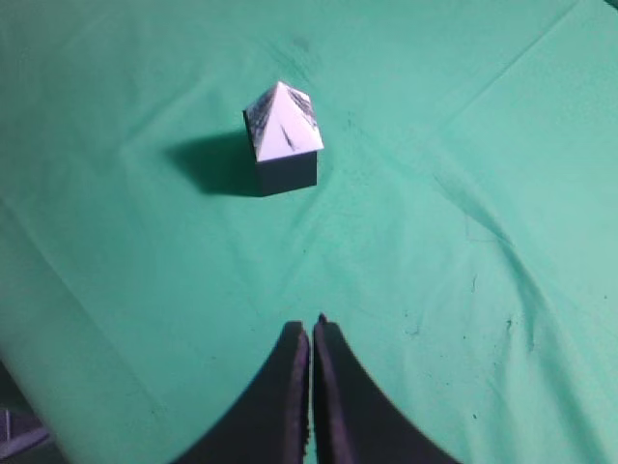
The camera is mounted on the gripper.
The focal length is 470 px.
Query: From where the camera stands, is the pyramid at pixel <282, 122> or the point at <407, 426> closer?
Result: point at <407, 426>
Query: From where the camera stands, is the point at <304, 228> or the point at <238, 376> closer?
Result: point at <238, 376>
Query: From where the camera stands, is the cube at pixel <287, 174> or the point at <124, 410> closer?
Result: point at <124, 410>
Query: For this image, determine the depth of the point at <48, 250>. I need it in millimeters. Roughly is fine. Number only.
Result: 435
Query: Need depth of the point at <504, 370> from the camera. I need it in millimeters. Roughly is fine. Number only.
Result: 409
